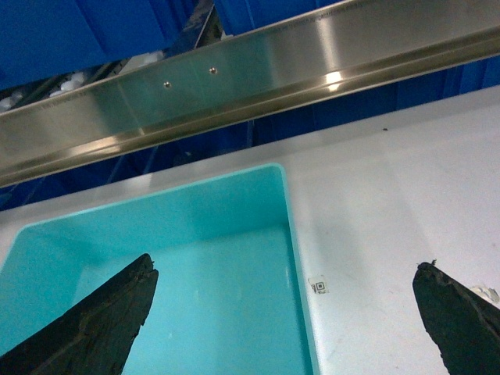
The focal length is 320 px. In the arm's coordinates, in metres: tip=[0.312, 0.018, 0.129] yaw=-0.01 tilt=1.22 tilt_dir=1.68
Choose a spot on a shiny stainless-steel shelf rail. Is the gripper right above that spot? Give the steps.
Shiny stainless-steel shelf rail: at (240, 73)
Going straight down, the gripper lands: below the image
Offset right in the image ≈ -0.062 m
Offset up in the image ≈ 0.281 m
Image right, in the arm's axes = (cos(yaw), sin(yaw)) = (cos(-0.01), sin(-0.01)) = (1.000, -0.010)
Image up, in the arm's axes = (-sin(yaw), cos(yaw)) = (0.010, 1.000)
Move = offset right * image right + offset up * image up = -0.062 * (1.000, -0.010) + 0.281 * (0.010, 1.000) = (-0.059, 0.282) m
Target = tip + move = (0.312, 0.018) + (-0.059, 0.282) = (0.253, 0.300) m
Distance to move = sqrt((-0.059)^2 + 0.282^2) = 0.288 m
Lined up (within 0.02 m)? 0.288 >= 0.02, so no
